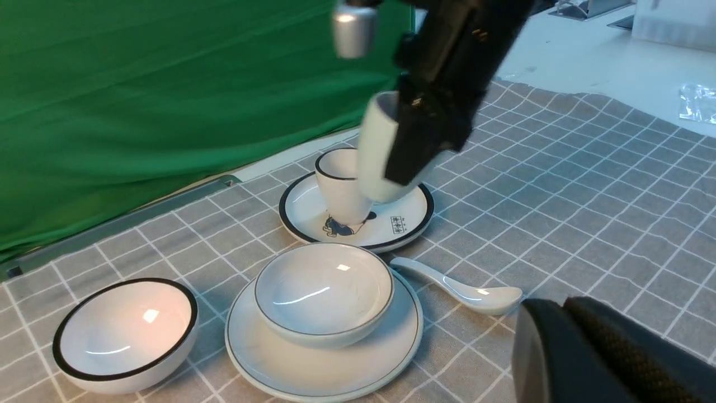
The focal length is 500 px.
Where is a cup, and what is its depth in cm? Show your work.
Location: (349, 205)
Edges: (332, 150), (354, 224)
Size in pixels = √((354 - 332)² + (224 - 150)²) = 77 px
Actual size ≈ 9.2 cm
Depth = focal length × actual size / size in pixels = 500 × 9.2 / 77 = 59.7 cm
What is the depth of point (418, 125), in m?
0.366
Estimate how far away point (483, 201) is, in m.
0.663
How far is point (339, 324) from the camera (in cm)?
45.4
